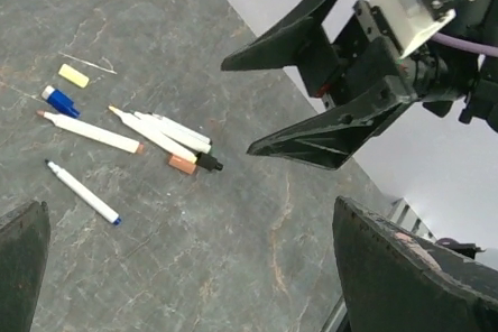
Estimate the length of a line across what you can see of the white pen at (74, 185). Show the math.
Physical span ≈ 8.6 cm
Edges: (45, 161), (119, 222)
Apparent span = sqrt((119 - 45)^2 + (222 - 161)^2) = 96 px
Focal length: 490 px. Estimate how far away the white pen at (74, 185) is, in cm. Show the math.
Distance = focal length * physical span / apparent span = 490 * 8.6 / 96 = 43.9 cm
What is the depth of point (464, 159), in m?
0.744
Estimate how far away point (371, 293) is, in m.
0.114
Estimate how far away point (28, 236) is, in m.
0.129
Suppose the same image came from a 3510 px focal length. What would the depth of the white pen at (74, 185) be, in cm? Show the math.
Distance = focal length * physical span / apparent span = 3510 * 8.6 / 96 = 314.4 cm
